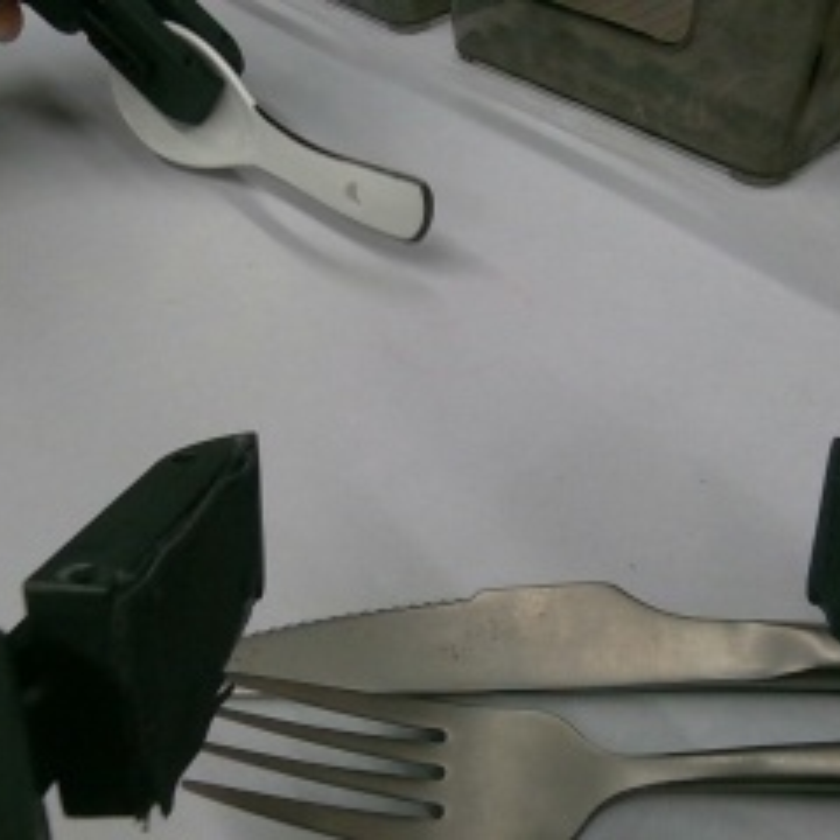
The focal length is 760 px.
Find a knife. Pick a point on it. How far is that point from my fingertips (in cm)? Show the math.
Where the fingertips would meet: pixel (521, 464), depth ≈ 11.2 cm
Knife: pixel (568, 638), depth ≈ 13.7 cm
Ahead = object depth − fingertip depth = 13.7 − 11.2 = 2.5 cm
Right of the fingertips ≈ 1.0 cm
Down from the fingertips ≈ 3.3 cm
Distance = √(ahead² + right² + down²) = √(2.5² + 1.0² + 3.3²) = 4.3 cm
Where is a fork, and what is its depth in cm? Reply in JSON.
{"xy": [481, 754], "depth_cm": 12.5}
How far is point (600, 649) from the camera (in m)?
0.135
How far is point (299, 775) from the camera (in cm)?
12.5
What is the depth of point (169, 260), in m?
0.228
